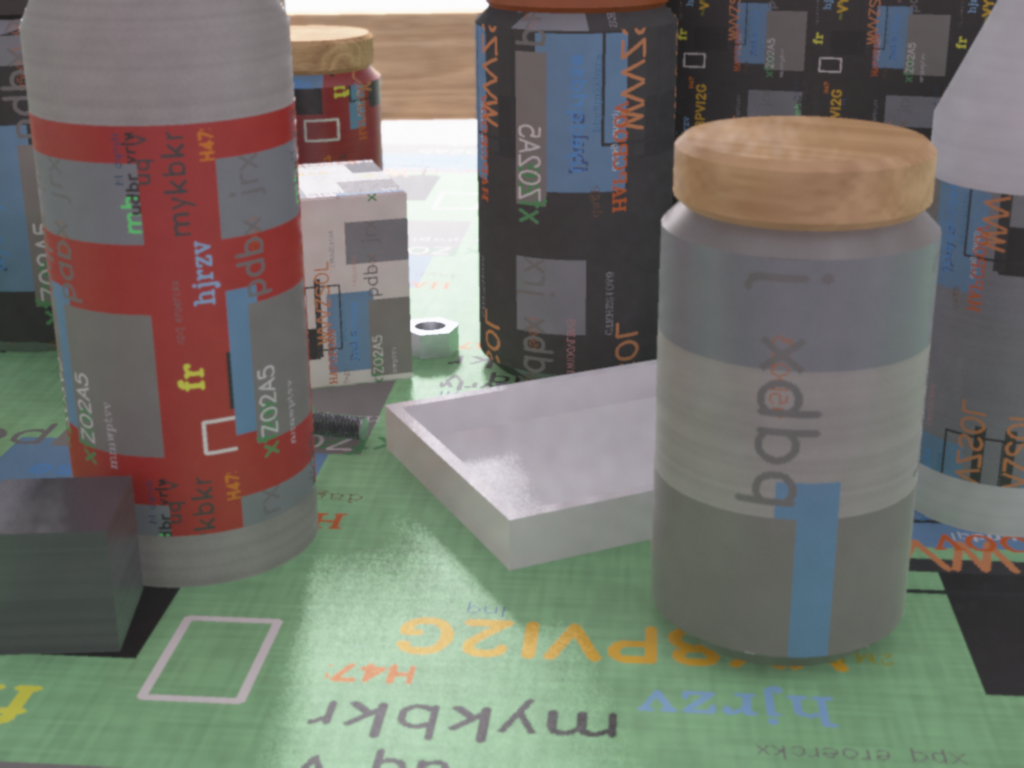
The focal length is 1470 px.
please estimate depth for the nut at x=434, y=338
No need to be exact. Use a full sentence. The distance between the lens and the nut at x=434, y=338 is 56 cm.
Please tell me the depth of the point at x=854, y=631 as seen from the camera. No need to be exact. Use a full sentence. The distance from the camera to the point at x=854, y=631 is 34 cm.
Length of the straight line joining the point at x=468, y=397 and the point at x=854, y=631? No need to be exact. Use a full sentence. Measured in 3D, the distance from the point at x=468, y=397 to the point at x=854, y=631 is 17 cm.
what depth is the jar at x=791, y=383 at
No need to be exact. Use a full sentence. The jar at x=791, y=383 is at a depth of 32 cm.
